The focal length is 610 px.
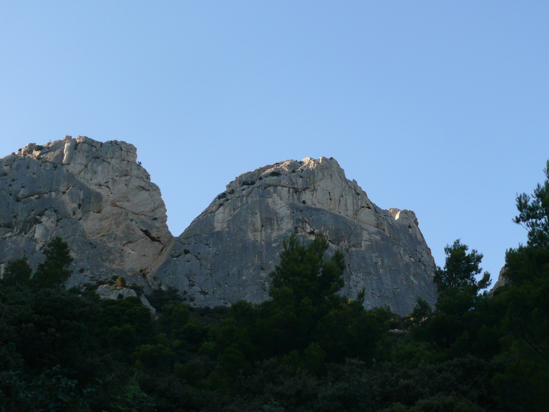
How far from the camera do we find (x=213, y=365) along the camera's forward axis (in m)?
29.0

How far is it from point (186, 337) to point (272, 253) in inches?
1217

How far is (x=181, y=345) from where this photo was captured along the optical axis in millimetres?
36705

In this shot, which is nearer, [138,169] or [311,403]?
[311,403]

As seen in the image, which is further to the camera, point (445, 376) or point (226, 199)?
point (226, 199)

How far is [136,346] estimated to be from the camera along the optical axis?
3328cm

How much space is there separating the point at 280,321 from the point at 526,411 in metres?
10.7

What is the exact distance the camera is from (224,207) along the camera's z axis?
3028 inches

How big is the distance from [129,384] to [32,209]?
63047mm

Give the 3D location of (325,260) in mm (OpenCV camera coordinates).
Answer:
(2528, 2717, 29881)

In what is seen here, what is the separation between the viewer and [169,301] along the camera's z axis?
5557cm

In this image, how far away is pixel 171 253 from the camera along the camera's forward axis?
7242 centimetres

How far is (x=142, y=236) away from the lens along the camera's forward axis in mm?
73235

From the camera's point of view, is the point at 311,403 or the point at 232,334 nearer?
the point at 311,403

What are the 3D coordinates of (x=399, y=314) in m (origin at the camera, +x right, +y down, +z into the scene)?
(13.74, 11.92, 65.76)

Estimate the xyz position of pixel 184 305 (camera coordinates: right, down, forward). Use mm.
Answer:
(-7175, 7960, 48291)

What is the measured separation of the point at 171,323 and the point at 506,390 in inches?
1288

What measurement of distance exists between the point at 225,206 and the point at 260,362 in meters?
56.2

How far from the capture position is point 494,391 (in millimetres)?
18187

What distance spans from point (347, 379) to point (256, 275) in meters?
49.5

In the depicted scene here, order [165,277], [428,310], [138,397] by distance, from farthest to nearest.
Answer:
1. [165,277]
2. [428,310]
3. [138,397]

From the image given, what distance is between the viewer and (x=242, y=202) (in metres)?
76.3

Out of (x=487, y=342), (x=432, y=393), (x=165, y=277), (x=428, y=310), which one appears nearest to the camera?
(x=432, y=393)
